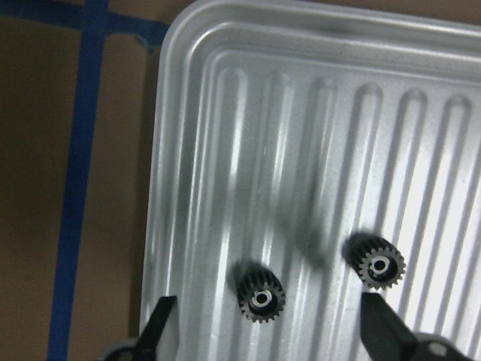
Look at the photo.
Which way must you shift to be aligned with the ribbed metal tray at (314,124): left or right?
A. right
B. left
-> A
